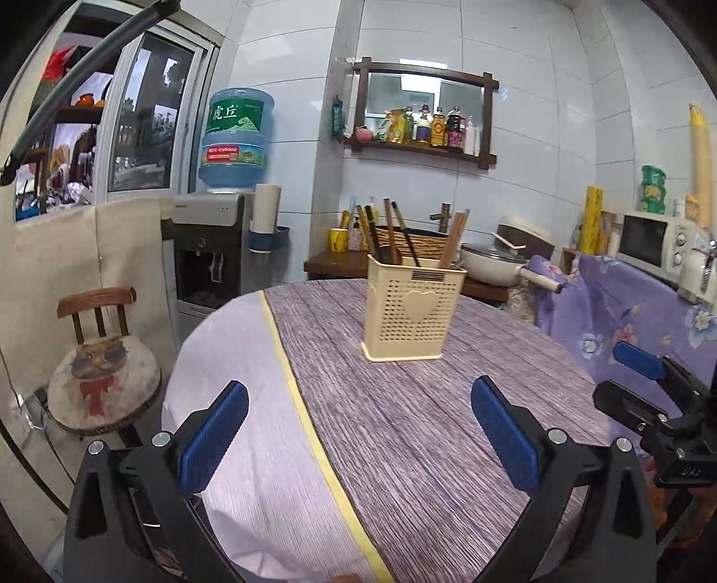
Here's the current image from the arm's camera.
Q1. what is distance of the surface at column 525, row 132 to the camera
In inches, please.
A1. 41.7 in

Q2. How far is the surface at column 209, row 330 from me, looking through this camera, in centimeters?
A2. 43.6 cm

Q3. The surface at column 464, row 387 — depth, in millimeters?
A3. 368 mm

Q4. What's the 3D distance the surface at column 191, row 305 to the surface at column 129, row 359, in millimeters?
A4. 490 mm

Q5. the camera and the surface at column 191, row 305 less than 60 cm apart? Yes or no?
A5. No

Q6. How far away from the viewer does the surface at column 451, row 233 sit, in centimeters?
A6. 45.0 cm

